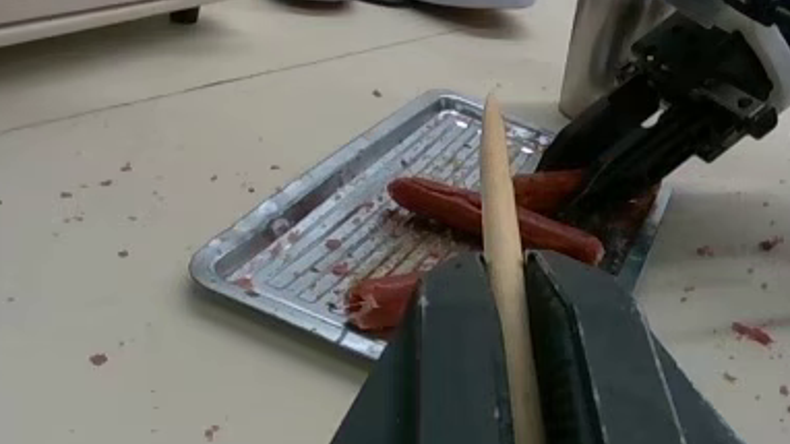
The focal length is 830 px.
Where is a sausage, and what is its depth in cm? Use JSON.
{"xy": [377, 300], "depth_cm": 26.2}
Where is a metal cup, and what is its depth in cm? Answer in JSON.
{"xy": [617, 11], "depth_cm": 46.8}
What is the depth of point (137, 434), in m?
0.22
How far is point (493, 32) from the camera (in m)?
0.65
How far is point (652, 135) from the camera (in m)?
0.37
